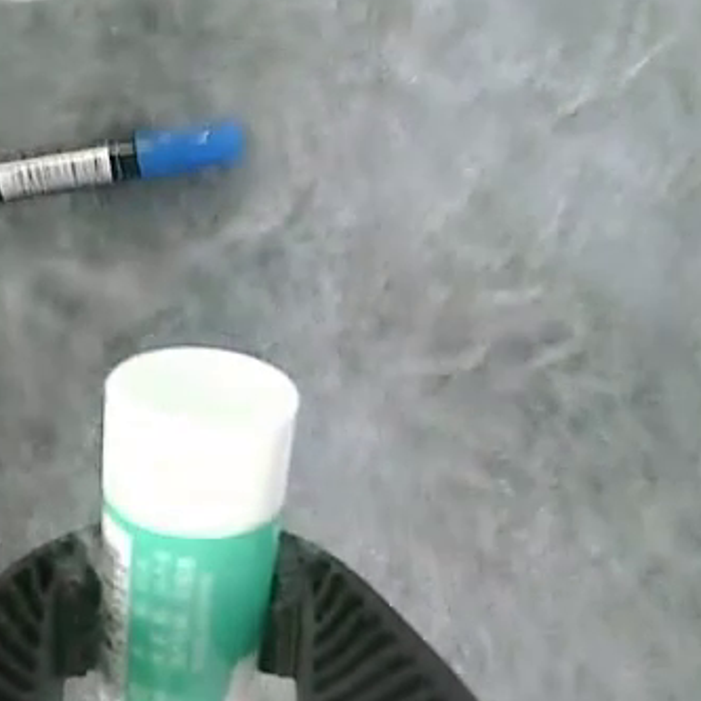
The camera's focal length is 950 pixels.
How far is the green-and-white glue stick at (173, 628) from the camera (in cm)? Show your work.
Physical span ≈ 2.0 cm
Edges: (106, 625), (262, 634)
Apparent span = √((262 − 106)² + (634 − 625)²) = 156 px
Distance from the camera = focal length × physical span / apparent span = 950 × 2.0 / 156 = 12.2 cm
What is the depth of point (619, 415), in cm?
25.5
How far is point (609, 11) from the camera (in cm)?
23.8
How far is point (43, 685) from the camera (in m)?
0.103
